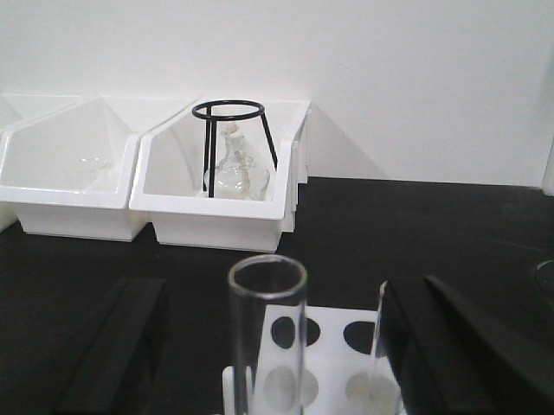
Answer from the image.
Operator: Camera-to-spot at <185, 377> range?
[A] 11.8 inches
[B] 3.2 inches
[C] 22.8 inches
[D] 6.1 inches
Robot: A
Operator: which of the spot at <195, 112> and the spot at <193, 339> does the camera see from farther away
[A] the spot at <193, 339>
[B] the spot at <195, 112>
Robot: B
Operator: nearer the camera? the spot at <49, 113> or the spot at <250, 277>
[A] the spot at <250, 277>
[B] the spot at <49, 113>
Robot: A
Operator: Compute the depth of the spot at <202, 307> in camera coordinates.
[A] 21.9 inches
[B] 14.4 inches
Robot: B
Operator: Next, the distance between the spot at <202, 307> and the spot at <250, 277>.
[A] 5.4 inches
[B] 11.0 inches
Robot: B
Operator: how far away is the spot at <193, 339> from the spot at <49, 113>
[A] 14.5 inches
[B] 6.8 inches
Robot: A
Operator: How far is the spot at <419, 64> from me, looking through this camera?
[A] 35.2 inches
[B] 13.0 inches
[C] 57.7 inches
[D] 21.4 inches
Robot: D
Operator: Let me check the distance from the spot at <419, 64> to the spot at <185, 377>.
[A] 11.8 inches
[B] 17.7 inches
Robot: B
